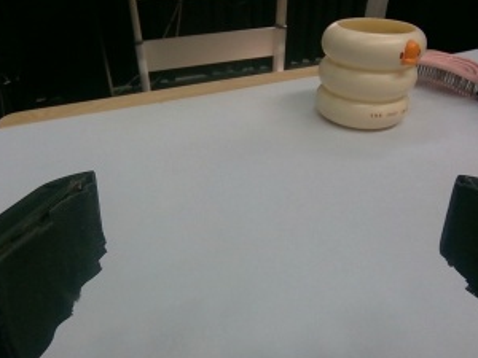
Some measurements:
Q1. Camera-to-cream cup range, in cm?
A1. Roughly 34.0 cm.

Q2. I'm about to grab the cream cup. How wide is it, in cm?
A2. I'd put it at 9.7 cm.

